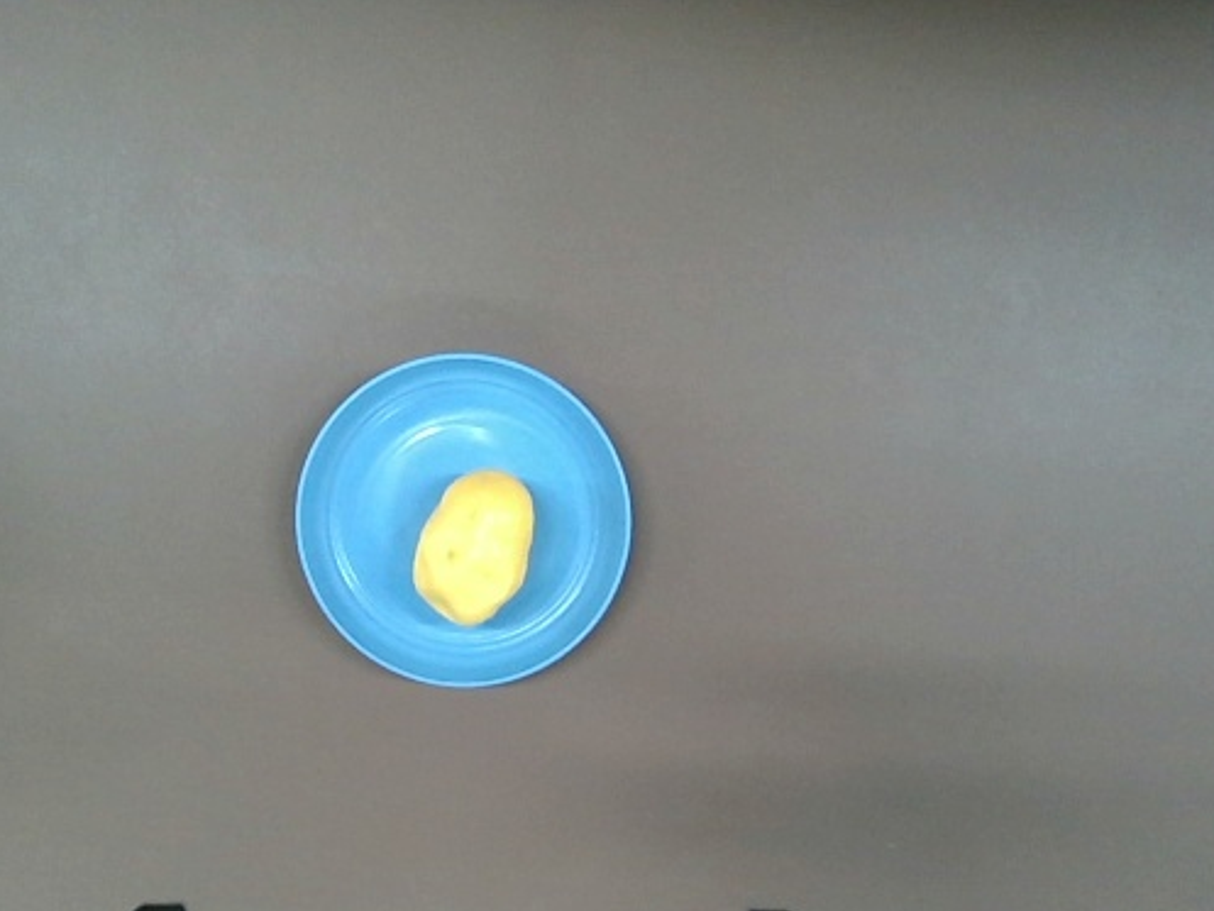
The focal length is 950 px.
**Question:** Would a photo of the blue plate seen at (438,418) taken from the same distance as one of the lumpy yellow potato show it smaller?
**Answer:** No.

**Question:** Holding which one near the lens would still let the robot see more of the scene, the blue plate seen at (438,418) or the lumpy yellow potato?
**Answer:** The lumpy yellow potato.

